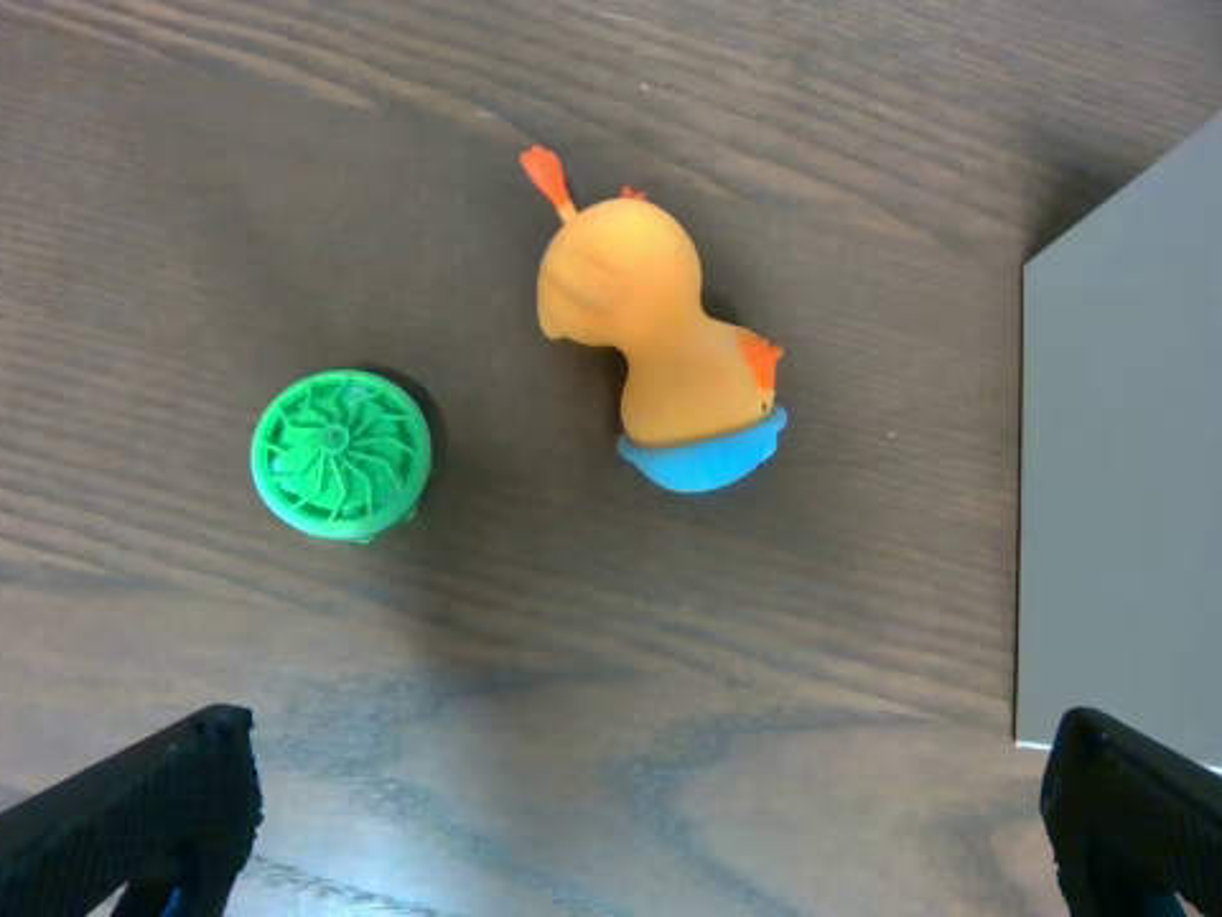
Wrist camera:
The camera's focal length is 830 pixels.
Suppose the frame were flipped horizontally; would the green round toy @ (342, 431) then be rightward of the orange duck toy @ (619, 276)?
yes
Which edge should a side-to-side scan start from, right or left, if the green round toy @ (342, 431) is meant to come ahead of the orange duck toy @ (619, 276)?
left
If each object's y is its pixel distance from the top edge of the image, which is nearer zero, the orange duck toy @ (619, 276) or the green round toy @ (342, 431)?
the orange duck toy
